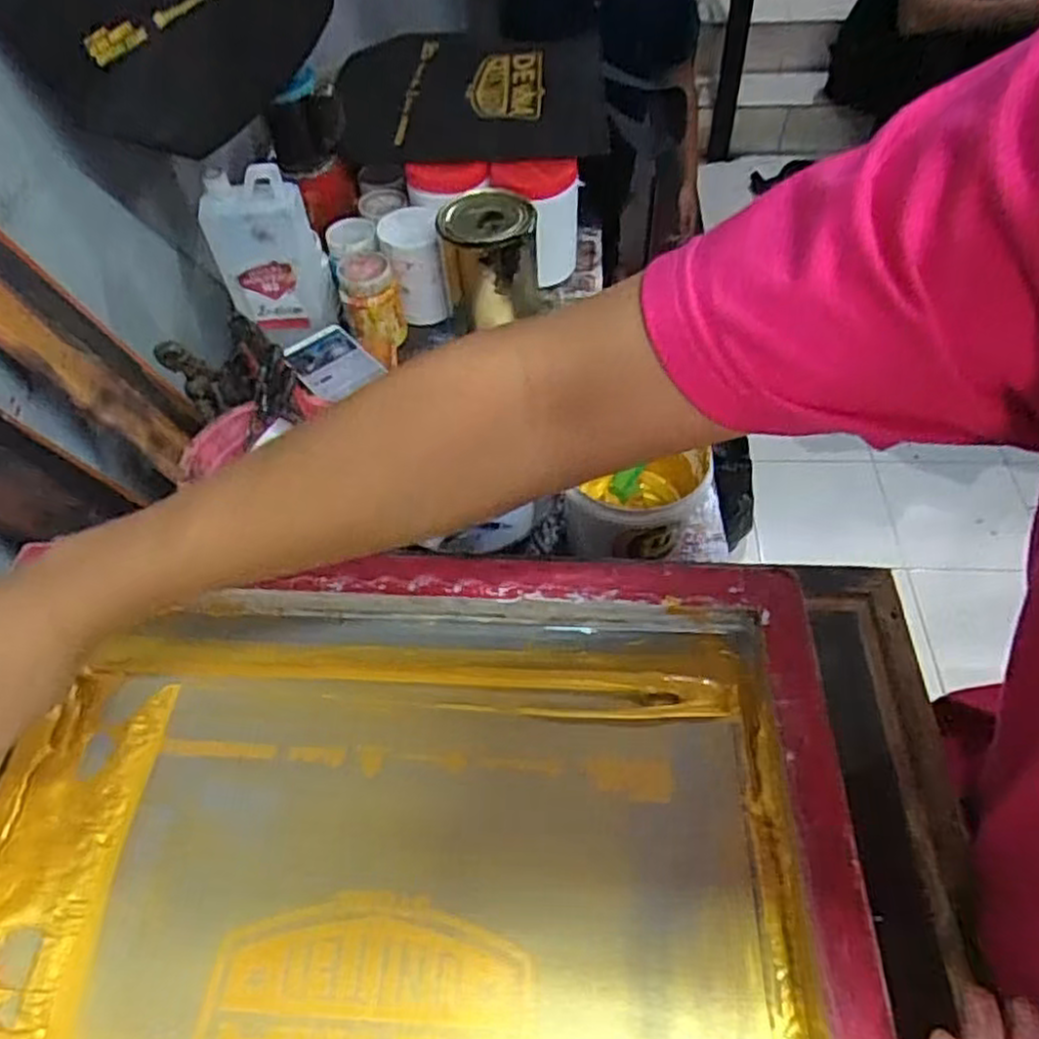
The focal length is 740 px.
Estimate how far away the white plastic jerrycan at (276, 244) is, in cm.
81.1
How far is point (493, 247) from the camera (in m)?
0.801
